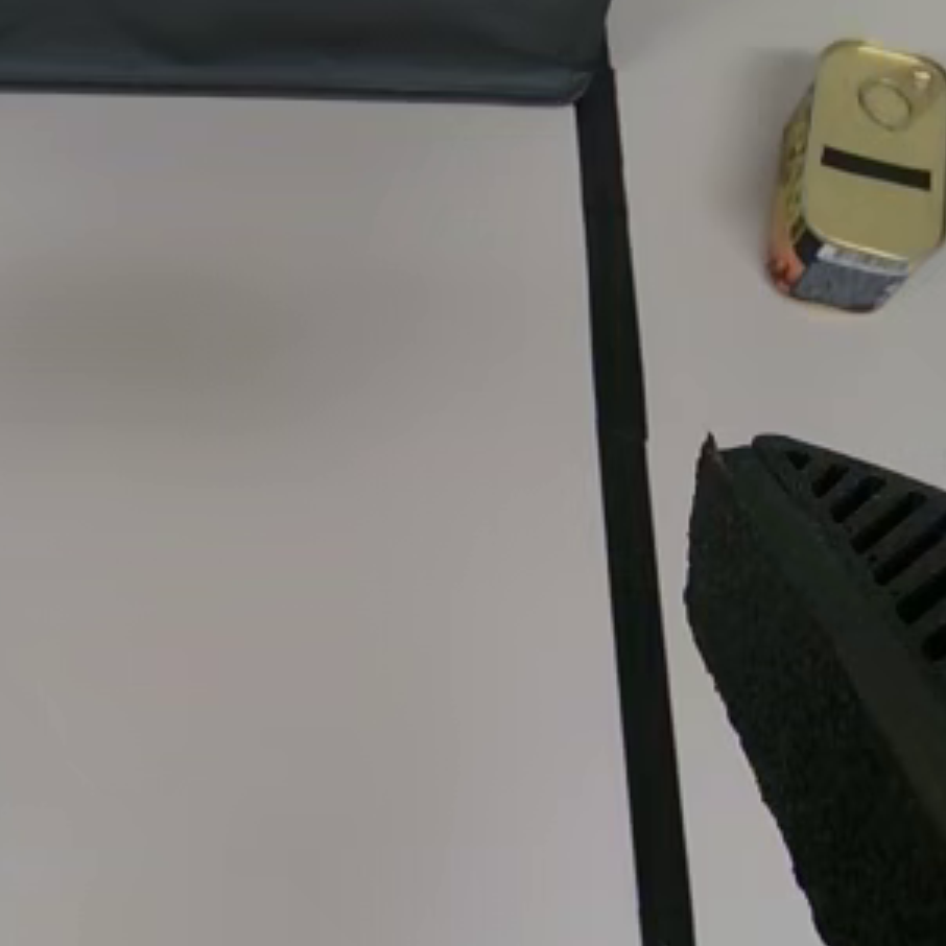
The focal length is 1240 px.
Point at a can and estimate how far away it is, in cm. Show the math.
Position in the image: (869, 145)
Opposite edges: (848, 309), (882, 48)
Size in the image = √((882 − 848)² + (309 − 48)²) = 263 px
Real size ≈ 10.8 cm
Distance = focal length × real size / size in the image = 1240 × 10.8 / 263 = 50.9 cm
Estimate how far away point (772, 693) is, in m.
0.10
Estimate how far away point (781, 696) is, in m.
0.09
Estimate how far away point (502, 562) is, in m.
0.45
